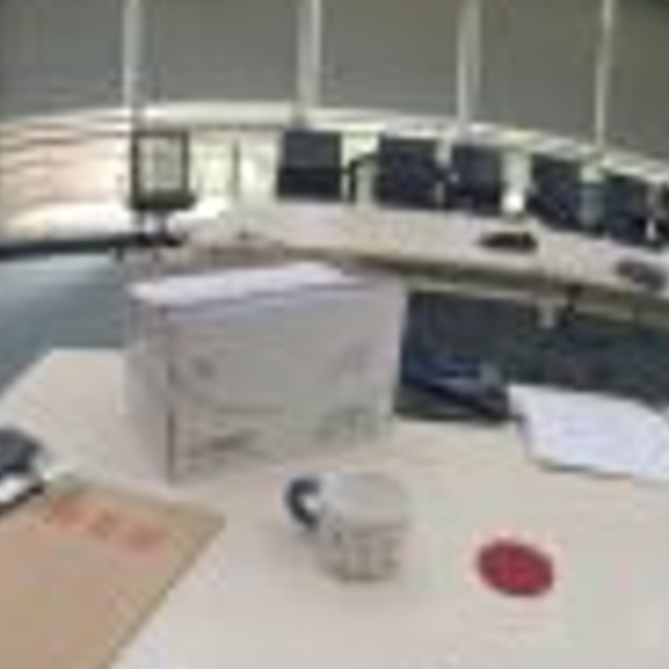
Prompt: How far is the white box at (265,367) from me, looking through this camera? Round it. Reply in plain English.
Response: Depth: 75 cm.

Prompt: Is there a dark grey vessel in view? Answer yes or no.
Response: No

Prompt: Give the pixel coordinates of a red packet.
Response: This photo doesn't show any red packet.

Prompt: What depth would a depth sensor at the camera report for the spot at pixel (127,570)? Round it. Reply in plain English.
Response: The spot at pixel (127,570) sits about 59 cm away.

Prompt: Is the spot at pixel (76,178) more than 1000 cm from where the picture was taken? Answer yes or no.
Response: No

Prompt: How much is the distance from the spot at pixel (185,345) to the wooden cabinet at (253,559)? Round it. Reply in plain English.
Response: I don't see a wooden cabinet.

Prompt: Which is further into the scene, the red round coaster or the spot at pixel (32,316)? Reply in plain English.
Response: The spot at pixel (32,316), it's more distant.

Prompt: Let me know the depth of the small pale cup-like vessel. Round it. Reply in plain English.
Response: 59 cm, roughly.

